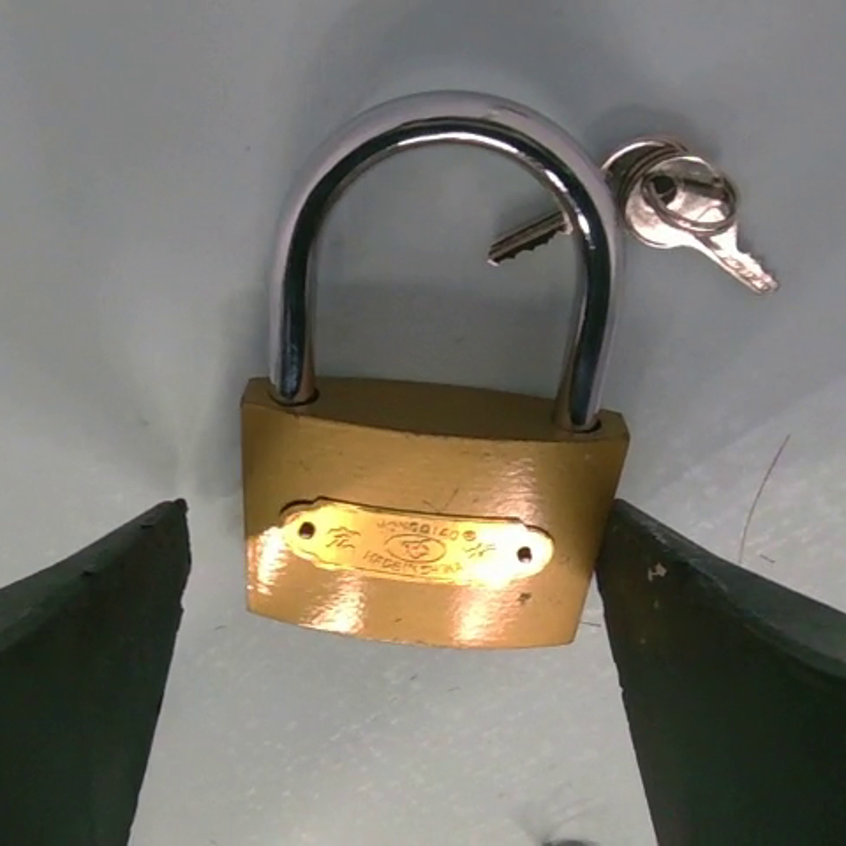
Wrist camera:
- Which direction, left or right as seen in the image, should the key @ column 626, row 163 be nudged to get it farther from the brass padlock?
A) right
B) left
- A) right
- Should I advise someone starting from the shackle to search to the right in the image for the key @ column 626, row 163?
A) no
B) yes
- B) yes
